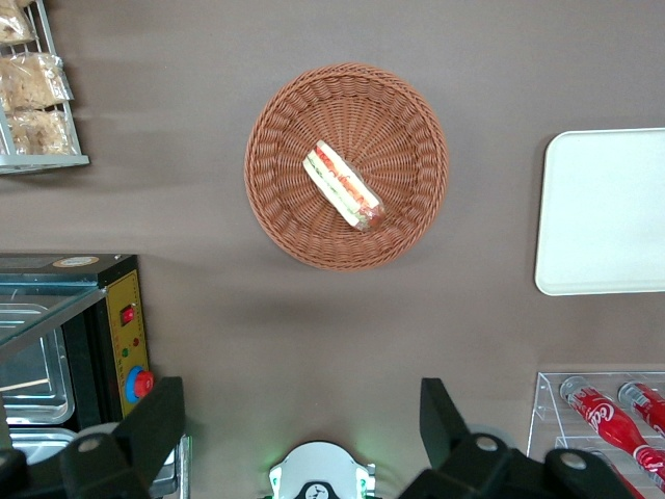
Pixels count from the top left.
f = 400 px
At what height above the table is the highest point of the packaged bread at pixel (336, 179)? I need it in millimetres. roughly 125 mm
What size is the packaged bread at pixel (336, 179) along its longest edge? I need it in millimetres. roughly 159 mm
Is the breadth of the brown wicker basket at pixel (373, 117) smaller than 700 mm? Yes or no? yes
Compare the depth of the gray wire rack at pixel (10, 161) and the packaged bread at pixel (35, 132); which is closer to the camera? the gray wire rack
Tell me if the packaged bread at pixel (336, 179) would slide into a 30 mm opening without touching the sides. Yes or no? no
